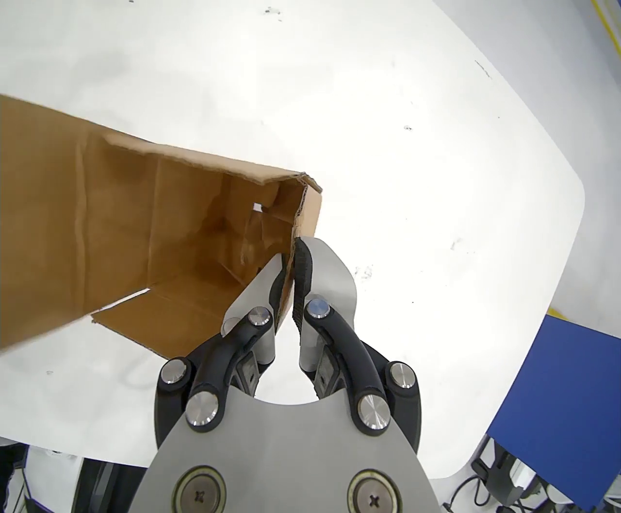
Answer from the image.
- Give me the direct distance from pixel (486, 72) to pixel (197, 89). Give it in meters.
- 0.352 m
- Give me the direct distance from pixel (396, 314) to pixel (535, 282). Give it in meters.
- 0.292 m
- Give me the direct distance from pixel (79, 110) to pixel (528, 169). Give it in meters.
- 0.534 m
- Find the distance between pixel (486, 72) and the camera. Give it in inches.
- 10.6 in
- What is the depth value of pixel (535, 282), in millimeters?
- 364 mm
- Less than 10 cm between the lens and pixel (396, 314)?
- No
